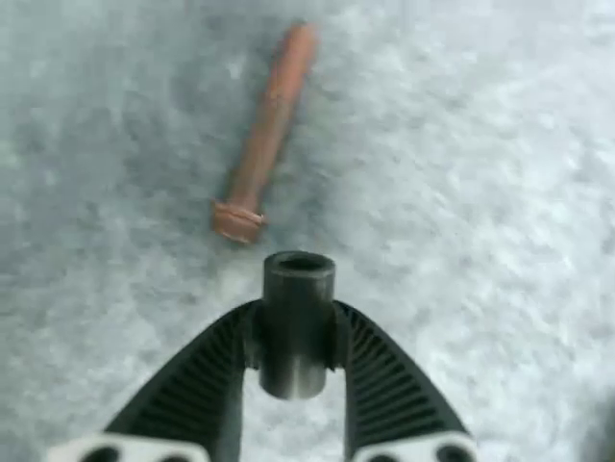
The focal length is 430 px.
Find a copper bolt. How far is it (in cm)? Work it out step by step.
Location: (264, 136)
Endpoints: (232, 239), (297, 22)
Size in the image = √((297 - 232)² + (239 - 22)²) = 227 px
Real size ≈ 7.5 cm
Distance = focal length × real size / size in the image = 430 × 7.5 / 227 = 14.2 cm
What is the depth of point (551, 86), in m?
0.162
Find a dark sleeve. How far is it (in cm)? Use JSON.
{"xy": [297, 289], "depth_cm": 10.7}
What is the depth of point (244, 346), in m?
0.109
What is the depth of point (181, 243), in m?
0.142
